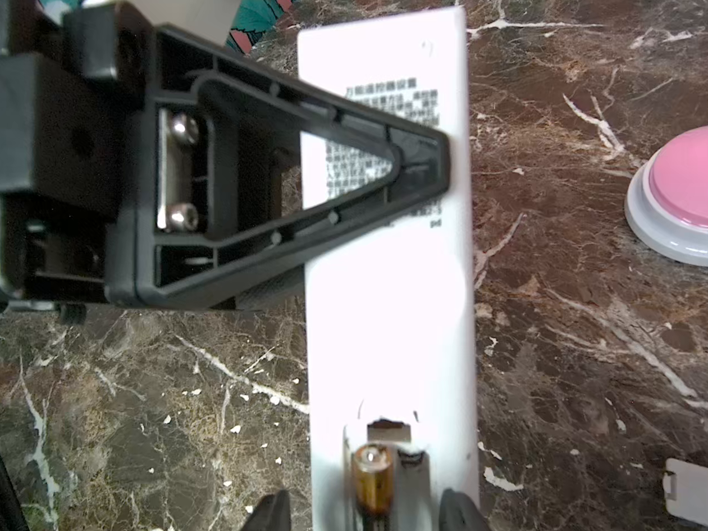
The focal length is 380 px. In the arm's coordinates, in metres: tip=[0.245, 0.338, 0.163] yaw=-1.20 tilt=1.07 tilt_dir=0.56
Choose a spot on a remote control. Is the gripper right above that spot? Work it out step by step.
Remote control: at (387, 299)
Where the gripper would land: (362, 516)
Error right in the image ≈ 0.015 m
Error up in the image ≈ 0.047 m
Image right, in the arm's axes = (cos(yaw), sin(yaw)) = (cos(-1.20), sin(-1.20)) = (0.362, -0.932)
Image up, in the arm's axes = (-sin(yaw), cos(yaw)) = (0.932, 0.362)
Move = error right · image right + error up · image up = 0.015 · (0.362, -0.932) + 0.047 · (0.932, 0.362) = (0.049, 0.003) m
Target = tip + move = (0.245, 0.338) + (0.049, 0.003) = (0.294, 0.341) m
Distance to move = √(0.049² + 0.003²) = 0.049 m
Lined up (within 0.02 m)? 0.049 ≥ 0.02, so no
